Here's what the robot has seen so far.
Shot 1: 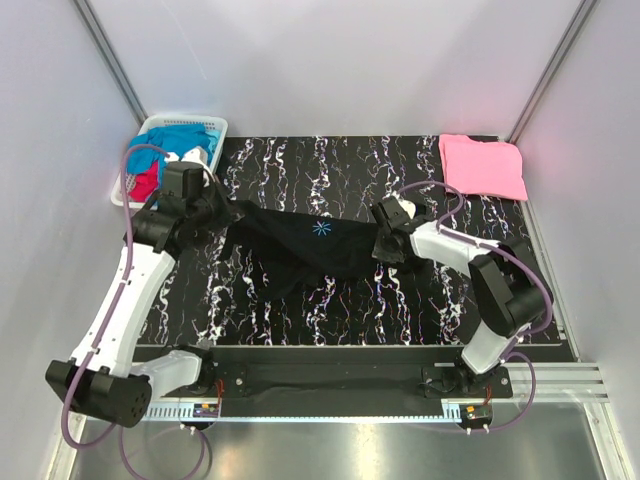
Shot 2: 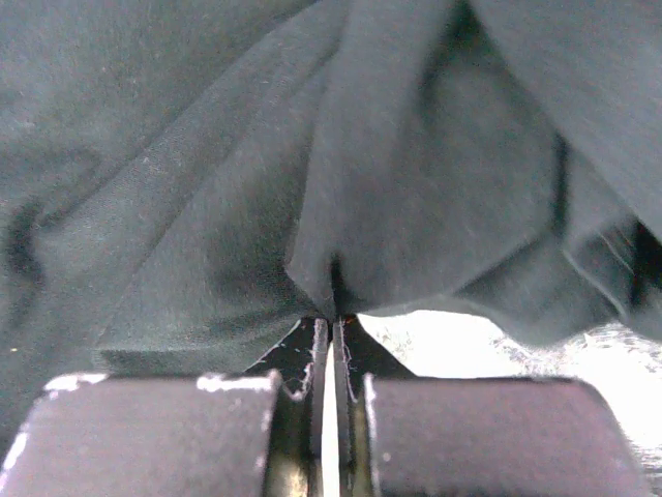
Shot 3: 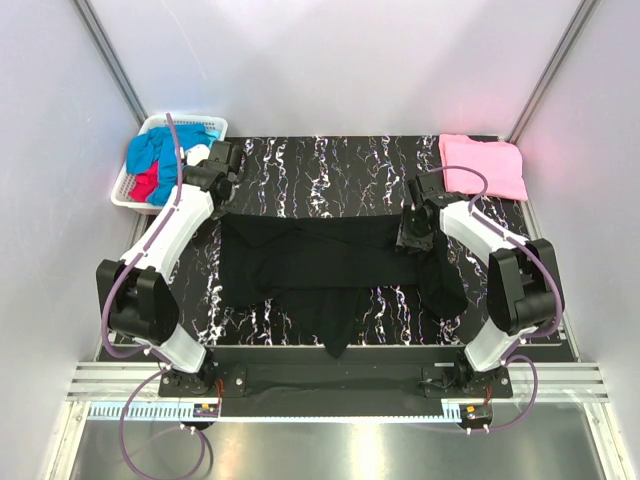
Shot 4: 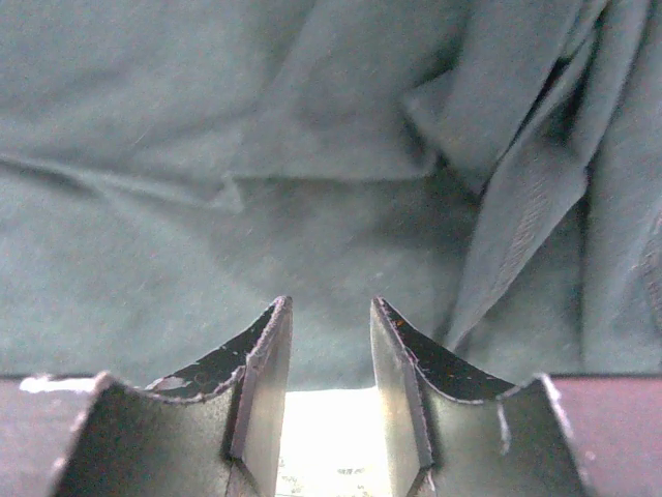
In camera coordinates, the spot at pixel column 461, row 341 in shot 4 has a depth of 20 centimetres.
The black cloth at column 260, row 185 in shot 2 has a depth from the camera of 15 centimetres.
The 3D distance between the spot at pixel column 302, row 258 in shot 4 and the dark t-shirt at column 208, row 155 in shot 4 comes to 7 centimetres.
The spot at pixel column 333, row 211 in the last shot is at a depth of 19 centimetres.
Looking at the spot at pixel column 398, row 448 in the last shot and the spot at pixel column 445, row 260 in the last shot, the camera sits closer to the spot at pixel column 398, row 448 in the last shot.
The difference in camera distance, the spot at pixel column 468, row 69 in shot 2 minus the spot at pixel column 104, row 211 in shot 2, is -4 centimetres.
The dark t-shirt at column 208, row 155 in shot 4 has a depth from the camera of 18 centimetres.
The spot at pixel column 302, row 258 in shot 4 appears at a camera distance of 20 centimetres.
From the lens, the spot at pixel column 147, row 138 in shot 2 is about 17 centimetres away.
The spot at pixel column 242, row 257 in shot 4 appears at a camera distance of 21 centimetres.
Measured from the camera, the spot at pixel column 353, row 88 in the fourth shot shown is 16 centimetres away.
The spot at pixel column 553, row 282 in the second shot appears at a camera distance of 15 centimetres.
